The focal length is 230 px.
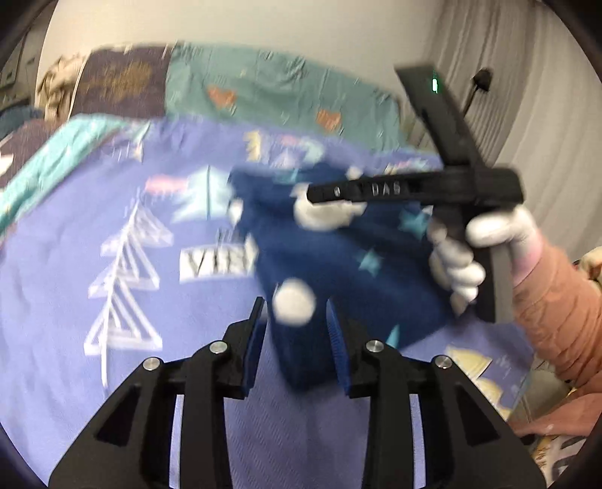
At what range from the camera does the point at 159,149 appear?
1.527ft

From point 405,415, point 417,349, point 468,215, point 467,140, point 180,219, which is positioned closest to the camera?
point 405,415

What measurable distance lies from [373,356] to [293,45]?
1.47 metres

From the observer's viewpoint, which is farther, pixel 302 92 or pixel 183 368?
pixel 302 92

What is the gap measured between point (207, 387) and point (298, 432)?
0.10 m

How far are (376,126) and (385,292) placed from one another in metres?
1.36

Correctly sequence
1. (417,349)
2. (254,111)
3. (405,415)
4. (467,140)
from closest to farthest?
1. (405,415)
2. (467,140)
3. (417,349)
4. (254,111)

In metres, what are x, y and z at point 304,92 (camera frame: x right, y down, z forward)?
(0.028, -0.810, 1.036)

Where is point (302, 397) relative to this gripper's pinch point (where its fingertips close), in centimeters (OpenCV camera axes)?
(0.3, 6.8, 0.2)

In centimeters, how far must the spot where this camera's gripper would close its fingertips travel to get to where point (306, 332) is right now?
3.0

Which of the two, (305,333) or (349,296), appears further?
(349,296)

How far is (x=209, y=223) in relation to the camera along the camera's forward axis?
9.98 inches

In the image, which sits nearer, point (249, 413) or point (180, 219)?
point (249, 413)

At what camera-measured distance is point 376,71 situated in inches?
47.47

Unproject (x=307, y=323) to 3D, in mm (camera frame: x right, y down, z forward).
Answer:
(6, 53, 152)

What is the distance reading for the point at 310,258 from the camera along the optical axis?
0.19m

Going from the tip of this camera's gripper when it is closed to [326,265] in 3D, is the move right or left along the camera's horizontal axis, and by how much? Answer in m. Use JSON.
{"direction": "right", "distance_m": 0.023}

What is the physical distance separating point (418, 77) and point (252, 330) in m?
0.18

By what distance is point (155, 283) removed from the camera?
17.7cm

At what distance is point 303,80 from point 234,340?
1304 mm

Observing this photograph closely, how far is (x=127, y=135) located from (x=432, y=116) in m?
0.69

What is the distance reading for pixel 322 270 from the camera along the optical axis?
0.19 meters

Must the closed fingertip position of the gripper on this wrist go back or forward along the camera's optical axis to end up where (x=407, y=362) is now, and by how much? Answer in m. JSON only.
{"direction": "back", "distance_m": 0.063}

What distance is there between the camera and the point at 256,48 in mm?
863

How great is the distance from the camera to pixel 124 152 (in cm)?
39.8

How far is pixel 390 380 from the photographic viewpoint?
0.192 feet

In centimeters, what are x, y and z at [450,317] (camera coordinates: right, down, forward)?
(16.9, 8.0, 21.0)
